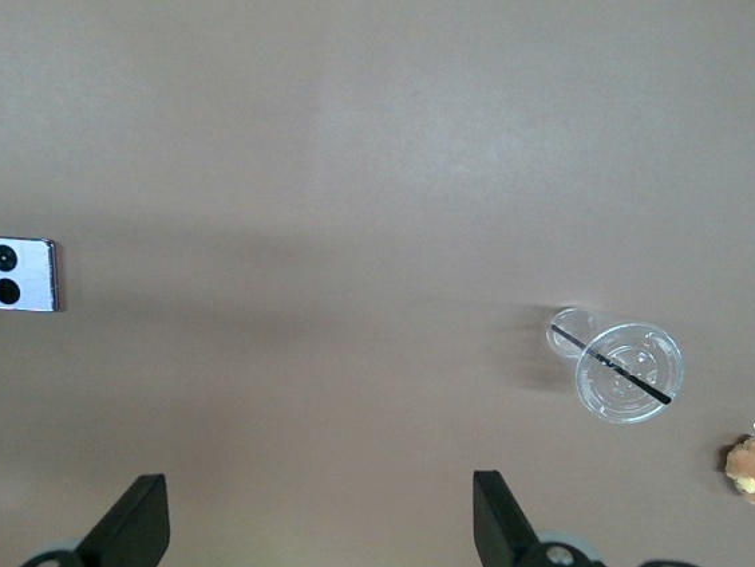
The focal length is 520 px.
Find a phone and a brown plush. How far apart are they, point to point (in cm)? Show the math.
Phone: at (23, 263), depth: about 59.7 cm
Brown plush: at (751, 460), depth: about 61.1 cm
Difference in the image plane: about 88.9 cm
Depth difference = 61.1 - 59.7 = 1.4 cm
Straight-line distance = sqrt(difference in the image plane^2 + depth difference^2) = sqrt(88.9^2 + 1.4^2) = 88.9 cm
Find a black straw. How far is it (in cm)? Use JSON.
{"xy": [603, 359], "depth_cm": 51.4}
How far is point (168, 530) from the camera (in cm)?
15.1
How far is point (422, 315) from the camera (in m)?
0.61
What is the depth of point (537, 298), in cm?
60.2
